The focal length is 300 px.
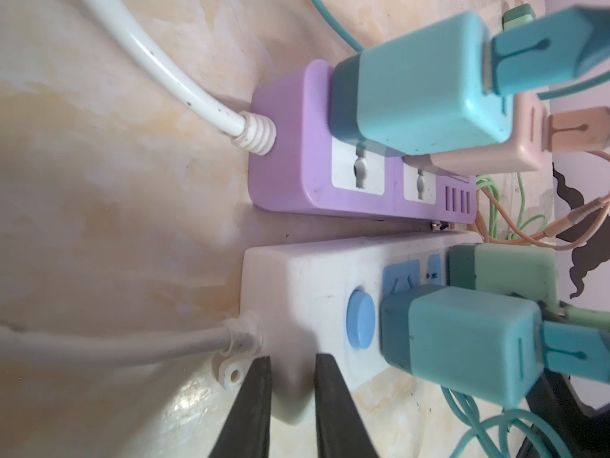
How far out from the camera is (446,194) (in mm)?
173

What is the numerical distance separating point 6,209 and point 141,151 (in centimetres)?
3.4

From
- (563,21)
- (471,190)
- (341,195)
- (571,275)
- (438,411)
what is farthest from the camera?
(571,275)

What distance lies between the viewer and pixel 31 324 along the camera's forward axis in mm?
74

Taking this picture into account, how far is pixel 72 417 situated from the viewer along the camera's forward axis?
0.081 m

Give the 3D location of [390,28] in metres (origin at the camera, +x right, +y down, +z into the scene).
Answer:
(0.054, -0.121, 0.187)

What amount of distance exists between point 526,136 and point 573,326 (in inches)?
2.44

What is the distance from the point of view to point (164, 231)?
95mm

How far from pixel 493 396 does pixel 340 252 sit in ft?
0.205

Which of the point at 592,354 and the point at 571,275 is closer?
the point at 592,354

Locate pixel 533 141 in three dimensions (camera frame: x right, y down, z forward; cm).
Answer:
(8.4, -3.1, 11.4)

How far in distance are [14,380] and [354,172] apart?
118 millimetres

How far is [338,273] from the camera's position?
109 millimetres

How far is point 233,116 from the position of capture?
0.095 metres

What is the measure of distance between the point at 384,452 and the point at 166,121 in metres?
0.204

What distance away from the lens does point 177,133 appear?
9.6 cm

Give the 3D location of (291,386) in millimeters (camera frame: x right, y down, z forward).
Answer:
(-4, 45, 97)

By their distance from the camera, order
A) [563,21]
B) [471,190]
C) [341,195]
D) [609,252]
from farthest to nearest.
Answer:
[609,252] > [471,190] > [341,195] > [563,21]

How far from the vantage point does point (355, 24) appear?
0.162 m

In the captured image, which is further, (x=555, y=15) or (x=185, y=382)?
(x=185, y=382)

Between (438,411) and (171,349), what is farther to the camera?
(438,411)

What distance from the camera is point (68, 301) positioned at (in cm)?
7.9
